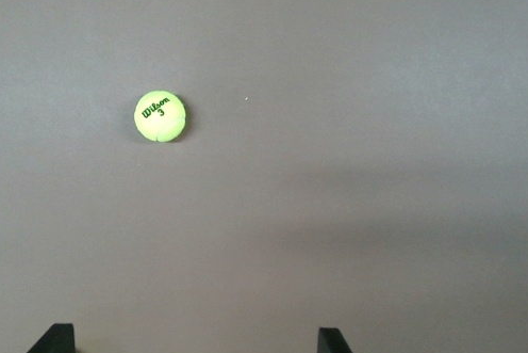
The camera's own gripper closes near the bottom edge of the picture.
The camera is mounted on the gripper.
Is the ball @ (159, 114) inside 200 mm of the manipulator's finger tips? Reply YES or NO.
NO
